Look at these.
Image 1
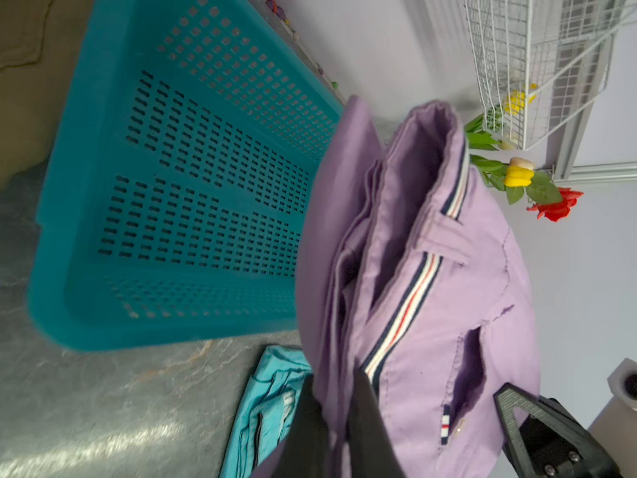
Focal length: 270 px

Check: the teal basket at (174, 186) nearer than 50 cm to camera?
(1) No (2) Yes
2
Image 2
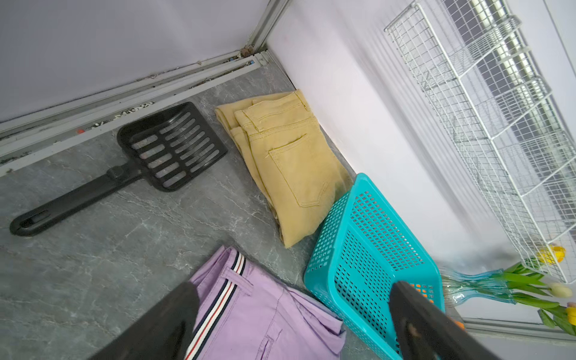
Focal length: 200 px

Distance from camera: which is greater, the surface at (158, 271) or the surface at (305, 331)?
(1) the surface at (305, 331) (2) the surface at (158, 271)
1
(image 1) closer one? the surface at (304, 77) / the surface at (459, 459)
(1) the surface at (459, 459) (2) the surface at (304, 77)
1
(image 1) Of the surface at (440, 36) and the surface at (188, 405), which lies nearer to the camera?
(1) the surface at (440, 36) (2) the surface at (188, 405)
2
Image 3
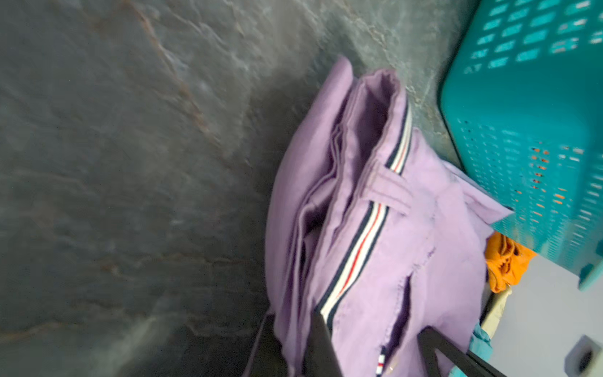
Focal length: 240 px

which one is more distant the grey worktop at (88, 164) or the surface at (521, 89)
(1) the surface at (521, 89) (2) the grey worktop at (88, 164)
1
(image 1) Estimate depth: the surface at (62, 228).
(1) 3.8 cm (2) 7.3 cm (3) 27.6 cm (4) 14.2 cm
4
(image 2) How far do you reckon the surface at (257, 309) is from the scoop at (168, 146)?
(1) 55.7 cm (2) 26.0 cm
2
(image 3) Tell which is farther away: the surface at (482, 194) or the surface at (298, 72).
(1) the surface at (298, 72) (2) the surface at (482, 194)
2
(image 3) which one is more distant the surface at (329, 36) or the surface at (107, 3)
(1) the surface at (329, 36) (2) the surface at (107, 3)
1
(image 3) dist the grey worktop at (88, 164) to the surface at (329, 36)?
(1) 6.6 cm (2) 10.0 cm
2
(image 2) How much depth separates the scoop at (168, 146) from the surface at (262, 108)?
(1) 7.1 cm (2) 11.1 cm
2
